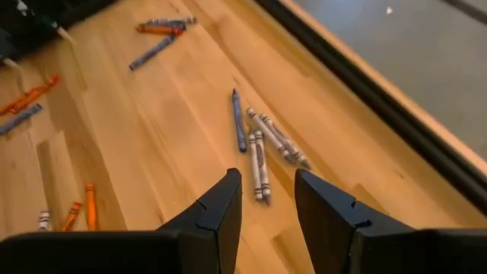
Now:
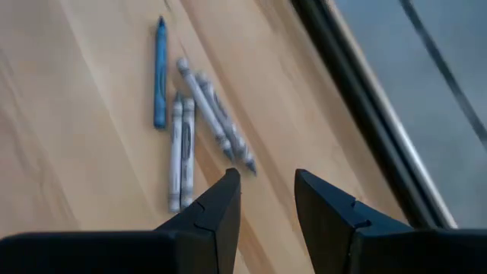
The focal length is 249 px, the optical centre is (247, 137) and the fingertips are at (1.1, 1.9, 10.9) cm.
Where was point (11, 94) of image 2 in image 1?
[165, 147]
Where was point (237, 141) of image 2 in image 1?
[292, 150]
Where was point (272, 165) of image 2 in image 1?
[321, 162]
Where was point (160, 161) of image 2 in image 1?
[246, 170]
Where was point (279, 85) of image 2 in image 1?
[317, 109]
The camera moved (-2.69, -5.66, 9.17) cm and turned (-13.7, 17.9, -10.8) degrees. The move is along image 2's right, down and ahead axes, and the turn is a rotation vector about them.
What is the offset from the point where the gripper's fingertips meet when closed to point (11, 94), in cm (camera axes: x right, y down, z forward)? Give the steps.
Same point in image 1: (165, 147)
Lens distortion: small
Corrected for the turn = (165, 147) rotated by (13.7, -17.9, 10.8) degrees = (67, 55)
Parallax in x = 67 - 11 = 56 px
Pixels from centre = 67 - 247 = -180 px
Depth = (focal length * move right - pixels from centre * move ahead) / parallax = (249 * (-2.69) - (-180) * 9.17) / 56 = (-669.81 - (-1650.6)) / 56 = 980.79 / 56 = 17.5 cm
Right of the camera ~ -16.9 cm
Down from the camera ~ -3.0 cm
Offset = (right, down, depth) - fingertips = (-16.9, -3.0, 17.5) - (1.1, 1.9, 10.9) = (-18.0, -4.9, 6.6) cm
Between the fingers? no
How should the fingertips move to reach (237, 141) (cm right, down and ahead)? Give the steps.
Same point in image 1: (292, 150)
Lens distortion: small
Corrected for the turn = (292, 150) rotated by (13.7, -17.9, 10.8) degrees = (216, 91)
Parallax in y = 91 - 141 = -50 px
Pixels from centre = 91 - 137 = -46 px
Depth = (focal length * move down - pixels from centre * move ahead) / parallax = (249 * (-5.66) - (-46) * 9.17) / (-50) = (-1409.34 - (-421.82)) / (-50) = -987.52 / (-50) = 19.8 cm
Right of the camera = (x - centre x) * depth / focal length = (237 - 247) * 19.8 / 249 = -0.8 cm
Down from the camera = (y - centre y) * depth / focal length = (141 - 137) * 19.8 / 249 = 0.3 cm
Offset = (right, down, depth) - fingertips = (-0.8, 0.3, 19.8) - (1.1, 1.9, 10.9) = (-1.9, -1.6, 8.9) cm
Between the fingers? no
